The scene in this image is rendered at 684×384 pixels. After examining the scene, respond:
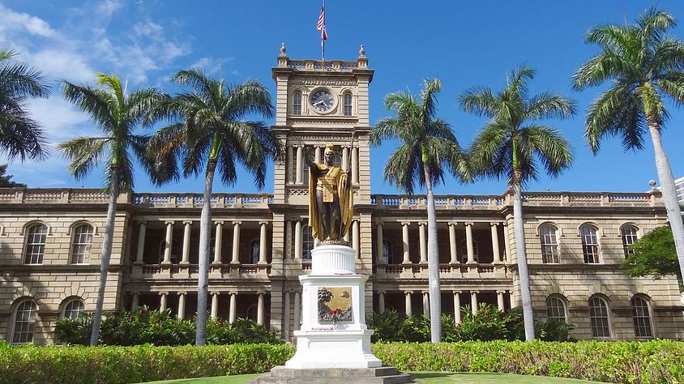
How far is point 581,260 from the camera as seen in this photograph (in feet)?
97.0

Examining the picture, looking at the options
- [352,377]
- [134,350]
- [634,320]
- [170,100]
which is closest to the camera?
[352,377]

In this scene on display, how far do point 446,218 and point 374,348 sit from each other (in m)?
15.4

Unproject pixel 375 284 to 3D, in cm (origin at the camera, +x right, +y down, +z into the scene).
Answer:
(188, 517, 2887)

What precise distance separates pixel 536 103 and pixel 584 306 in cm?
1292

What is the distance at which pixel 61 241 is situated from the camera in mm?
28515

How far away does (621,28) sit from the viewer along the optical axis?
1890 cm

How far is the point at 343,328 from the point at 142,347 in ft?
22.0

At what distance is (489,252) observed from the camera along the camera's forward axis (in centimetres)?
3335

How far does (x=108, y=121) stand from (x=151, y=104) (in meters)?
2.06

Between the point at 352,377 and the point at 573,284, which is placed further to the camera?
the point at 573,284

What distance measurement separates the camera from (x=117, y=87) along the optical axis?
2183 cm

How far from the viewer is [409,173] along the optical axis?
24.1 metres

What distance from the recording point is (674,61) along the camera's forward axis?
1844 cm

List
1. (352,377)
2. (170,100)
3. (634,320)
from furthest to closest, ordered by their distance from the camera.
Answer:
(634,320) > (170,100) > (352,377)

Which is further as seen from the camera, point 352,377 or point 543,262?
point 543,262

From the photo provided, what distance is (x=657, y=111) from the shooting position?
18.1 meters

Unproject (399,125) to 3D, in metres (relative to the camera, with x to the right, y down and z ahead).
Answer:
(2.56, -2.99, 23.20)

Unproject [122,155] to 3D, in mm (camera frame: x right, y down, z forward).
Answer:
(-9563, -1609, 22795)

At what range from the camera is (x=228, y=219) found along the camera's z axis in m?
30.1

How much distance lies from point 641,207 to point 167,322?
26854 mm

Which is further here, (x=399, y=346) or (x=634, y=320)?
(x=634, y=320)

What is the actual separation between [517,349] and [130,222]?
22819 mm
